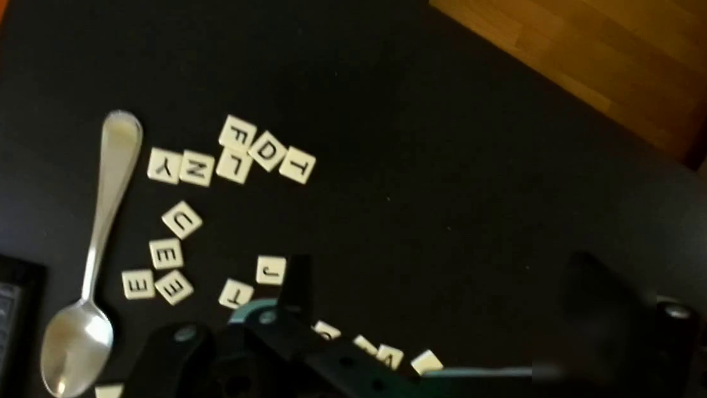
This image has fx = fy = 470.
The actual distance between the spot at (534, 264) and the spot at (172, 202) is close to 10.4 in.
The segment joining the spot at (545, 44) and the spot at (184, 173) has a length of 44.8 in.
Seen from the camera, the spot at (646, 58) lies at a depth of 48.7 in.
The direct distance between the spot at (646, 58) and the spot at (343, 183) works out to 49.4 in.
Seen from the camera, the spot at (534, 264) lies at a depth of 13.8 in.
Between the spot at (545, 44) and the spot at (172, 202), the nearer to the camera turns out to be the spot at (172, 202).
The spot at (136, 203) has a depth from the camera of 12.1 in.
The spot at (184, 173) is at a depth of 12.0 in.
